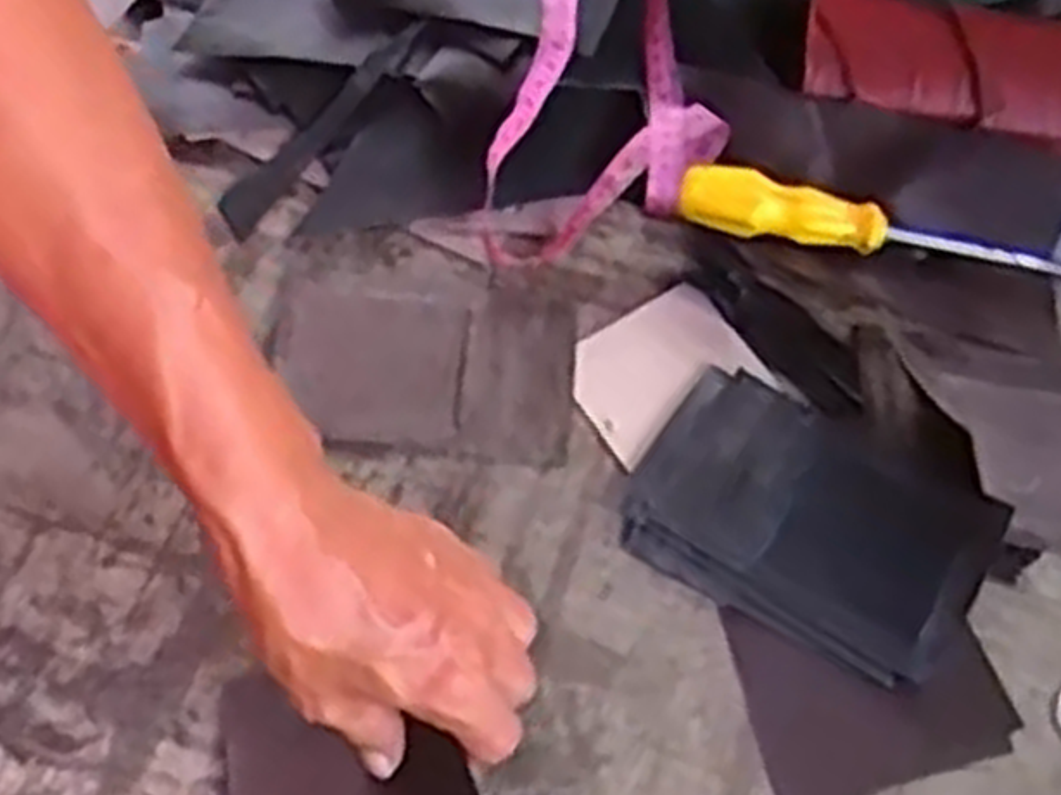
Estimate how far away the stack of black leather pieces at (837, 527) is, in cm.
54.1
